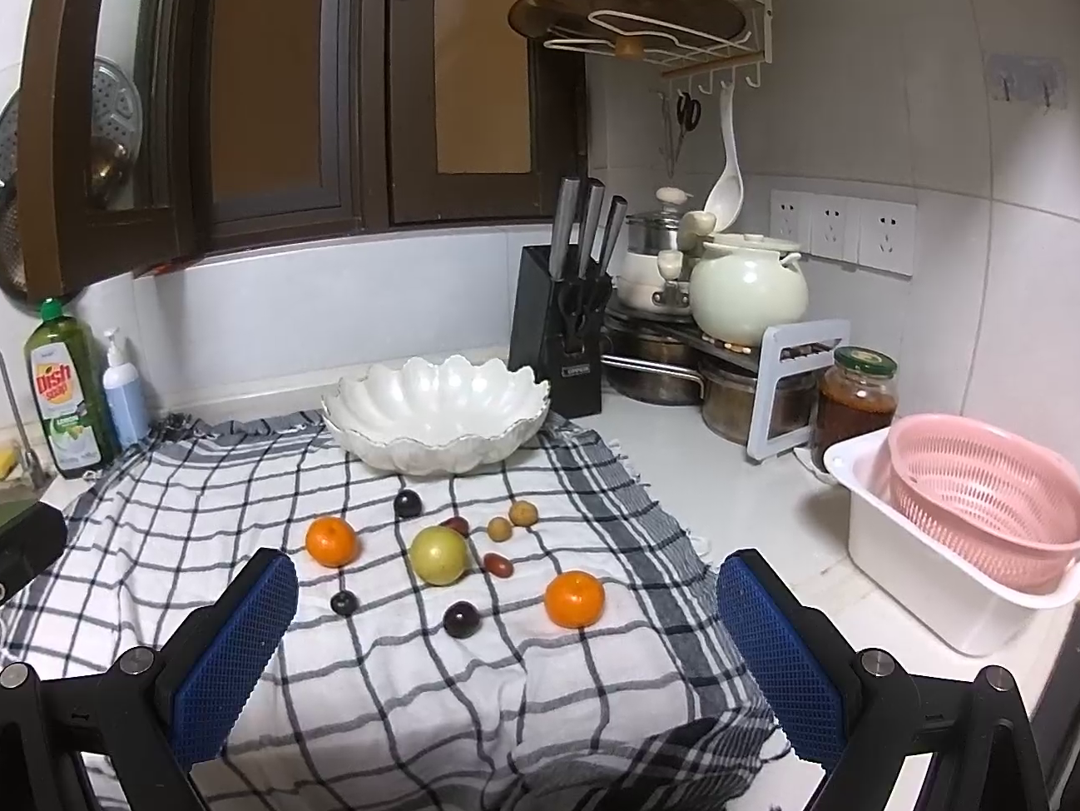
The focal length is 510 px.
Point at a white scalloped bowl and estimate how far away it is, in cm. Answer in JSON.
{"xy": [456, 416], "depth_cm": 70.2}
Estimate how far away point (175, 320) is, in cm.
63.1
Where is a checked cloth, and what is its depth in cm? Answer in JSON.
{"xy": [391, 758], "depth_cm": 26.5}
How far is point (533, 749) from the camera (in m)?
0.251
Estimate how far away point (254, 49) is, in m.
0.648
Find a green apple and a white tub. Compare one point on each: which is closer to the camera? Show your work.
Green apple: at (438, 552), depth ≈ 38.8 cm
White tub: at (881, 555), depth ≈ 33.5 cm
Depths: 33.5 < 38.8
Closer to the camera: white tub
